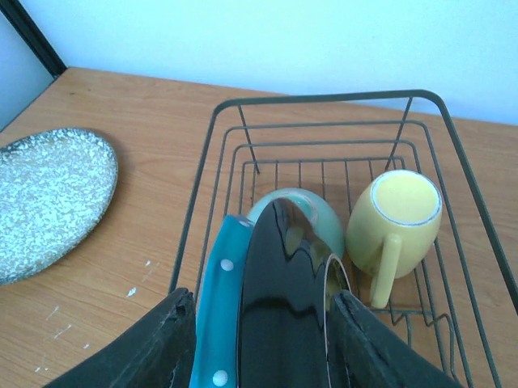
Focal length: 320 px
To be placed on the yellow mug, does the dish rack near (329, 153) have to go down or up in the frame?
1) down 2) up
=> 1
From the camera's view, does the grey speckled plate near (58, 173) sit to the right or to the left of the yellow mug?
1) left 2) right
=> 1
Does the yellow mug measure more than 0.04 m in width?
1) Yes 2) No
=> 1
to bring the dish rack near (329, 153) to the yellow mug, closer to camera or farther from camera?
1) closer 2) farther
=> 1
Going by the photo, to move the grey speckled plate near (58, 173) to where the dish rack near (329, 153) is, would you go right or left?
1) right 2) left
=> 1
